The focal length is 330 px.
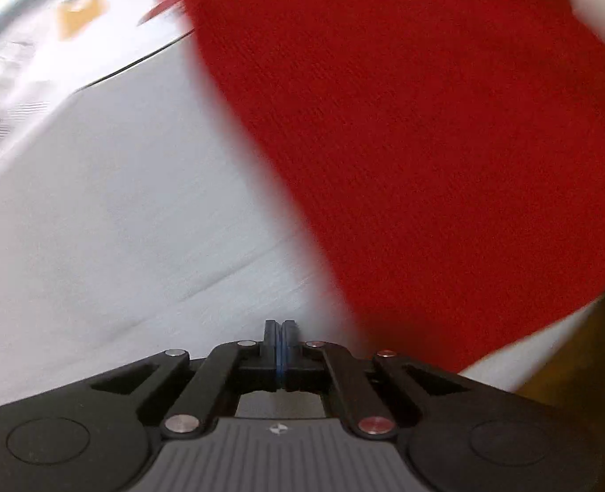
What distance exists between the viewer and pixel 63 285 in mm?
180

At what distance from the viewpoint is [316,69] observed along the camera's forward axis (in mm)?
204

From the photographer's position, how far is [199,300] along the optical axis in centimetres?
17.6

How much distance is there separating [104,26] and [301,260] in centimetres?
33.1

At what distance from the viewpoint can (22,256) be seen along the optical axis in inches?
7.32

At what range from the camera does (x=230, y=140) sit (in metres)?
0.201

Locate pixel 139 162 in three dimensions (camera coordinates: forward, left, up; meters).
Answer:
(0.200, 0.110, 0.057)

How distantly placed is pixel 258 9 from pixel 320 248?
198mm

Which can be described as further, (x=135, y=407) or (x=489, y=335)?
(x=489, y=335)

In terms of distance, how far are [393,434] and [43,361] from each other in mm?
230

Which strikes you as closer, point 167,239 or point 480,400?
point 480,400

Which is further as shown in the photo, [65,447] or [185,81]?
[185,81]

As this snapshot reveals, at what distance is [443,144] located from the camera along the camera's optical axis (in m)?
0.192

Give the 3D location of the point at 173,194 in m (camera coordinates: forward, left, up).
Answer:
(0.193, 0.080, 0.032)

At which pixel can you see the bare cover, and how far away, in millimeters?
(113, 217), 190 millimeters

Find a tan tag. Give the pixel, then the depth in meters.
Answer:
(78, 14), 0.264 meters

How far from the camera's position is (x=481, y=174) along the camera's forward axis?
7.37 inches

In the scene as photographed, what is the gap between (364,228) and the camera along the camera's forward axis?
0.598 feet

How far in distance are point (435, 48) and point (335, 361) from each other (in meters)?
0.229
